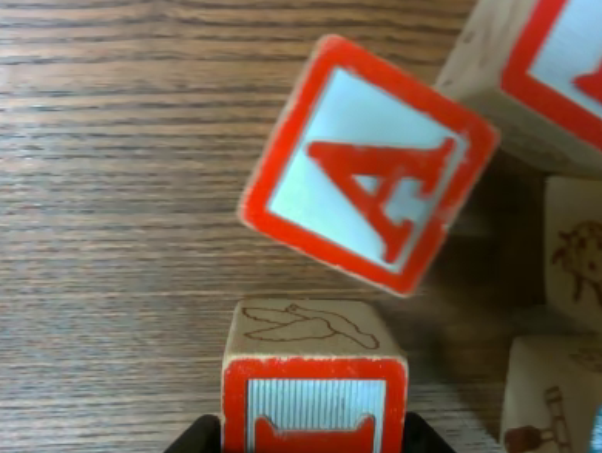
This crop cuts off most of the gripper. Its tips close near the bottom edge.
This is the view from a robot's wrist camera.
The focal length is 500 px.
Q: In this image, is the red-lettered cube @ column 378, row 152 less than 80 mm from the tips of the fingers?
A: Yes
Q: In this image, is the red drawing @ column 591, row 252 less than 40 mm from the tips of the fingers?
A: No
